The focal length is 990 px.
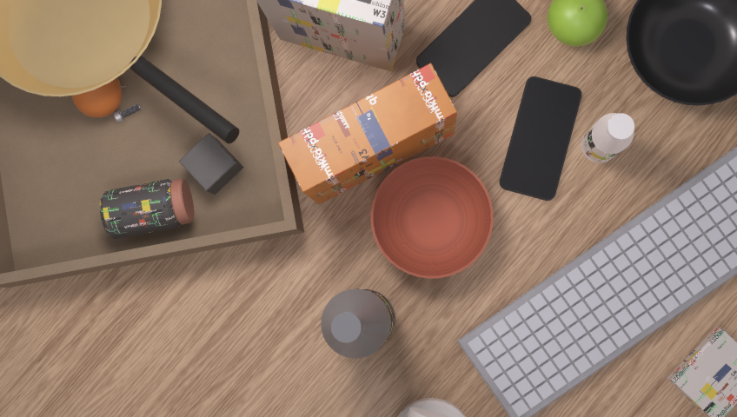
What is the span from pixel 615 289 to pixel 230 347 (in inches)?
19.55

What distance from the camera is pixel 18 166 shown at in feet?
4.32

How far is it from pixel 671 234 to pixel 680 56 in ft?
0.76

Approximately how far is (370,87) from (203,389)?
0.45m

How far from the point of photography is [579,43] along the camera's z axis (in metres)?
1.25

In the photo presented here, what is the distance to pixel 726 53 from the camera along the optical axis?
126.7 cm

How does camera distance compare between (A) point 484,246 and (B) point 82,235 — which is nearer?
(A) point 484,246

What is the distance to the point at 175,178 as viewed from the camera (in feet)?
4.27

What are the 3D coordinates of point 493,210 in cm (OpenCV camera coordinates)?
(16.1, 0.3, 127.5)

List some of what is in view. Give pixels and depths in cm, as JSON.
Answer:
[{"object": "bolt", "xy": [126, 113], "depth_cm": 130.3}, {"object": "keyboard", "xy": [611, 294], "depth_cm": 124.0}, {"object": "bowl", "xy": [432, 217], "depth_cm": 127.5}, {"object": "bottle", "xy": [357, 322], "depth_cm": 97.4}]

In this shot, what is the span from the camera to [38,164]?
131.6cm

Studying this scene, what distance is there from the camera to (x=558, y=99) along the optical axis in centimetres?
127.3

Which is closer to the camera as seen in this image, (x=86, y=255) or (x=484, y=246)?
(x=484, y=246)

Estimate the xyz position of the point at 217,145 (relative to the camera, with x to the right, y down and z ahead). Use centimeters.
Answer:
(-19.0, -8.0, 124.9)

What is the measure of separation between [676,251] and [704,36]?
0.28 meters

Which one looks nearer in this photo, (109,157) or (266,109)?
(266,109)

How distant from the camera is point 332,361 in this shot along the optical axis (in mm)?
1272

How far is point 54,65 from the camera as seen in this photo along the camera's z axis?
4.125ft
